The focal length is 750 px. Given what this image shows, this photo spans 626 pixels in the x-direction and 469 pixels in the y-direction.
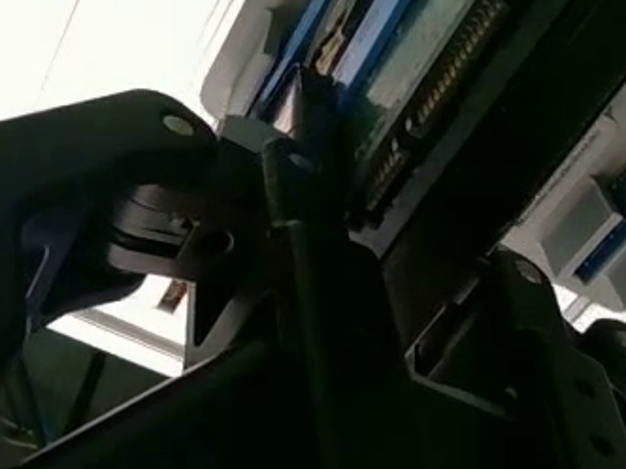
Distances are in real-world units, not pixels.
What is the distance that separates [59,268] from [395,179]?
0.050m

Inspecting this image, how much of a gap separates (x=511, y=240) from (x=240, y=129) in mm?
202

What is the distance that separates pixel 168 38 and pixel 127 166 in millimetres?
186

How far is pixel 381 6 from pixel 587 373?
84mm

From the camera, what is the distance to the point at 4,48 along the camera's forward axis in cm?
27.4

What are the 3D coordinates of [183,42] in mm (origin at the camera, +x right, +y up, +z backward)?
(-47, 70, -271)

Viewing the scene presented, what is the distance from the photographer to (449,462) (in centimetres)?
8.3

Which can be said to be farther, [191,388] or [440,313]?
[440,313]

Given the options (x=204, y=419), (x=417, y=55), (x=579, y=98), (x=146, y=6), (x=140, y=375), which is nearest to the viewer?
(x=204, y=419)

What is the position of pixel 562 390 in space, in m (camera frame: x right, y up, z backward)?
(0.031, -0.019, -0.092)

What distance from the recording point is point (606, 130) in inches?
10.48

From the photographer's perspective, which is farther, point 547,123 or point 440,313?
point 440,313

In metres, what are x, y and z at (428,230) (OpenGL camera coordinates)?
(0.018, 0.001, -0.115)

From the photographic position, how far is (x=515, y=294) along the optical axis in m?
0.117

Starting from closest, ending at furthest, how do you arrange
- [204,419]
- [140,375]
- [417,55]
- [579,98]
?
[204,419]
[579,98]
[417,55]
[140,375]

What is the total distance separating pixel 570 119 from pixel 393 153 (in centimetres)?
2.7

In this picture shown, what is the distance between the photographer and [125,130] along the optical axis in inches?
3.96

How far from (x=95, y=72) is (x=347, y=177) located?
0.185 metres

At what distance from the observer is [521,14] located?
99mm

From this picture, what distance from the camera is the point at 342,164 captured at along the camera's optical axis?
0.420ft

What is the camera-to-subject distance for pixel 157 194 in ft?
0.338

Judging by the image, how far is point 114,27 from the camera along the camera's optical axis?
26.8 cm

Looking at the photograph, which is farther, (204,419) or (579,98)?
(579,98)
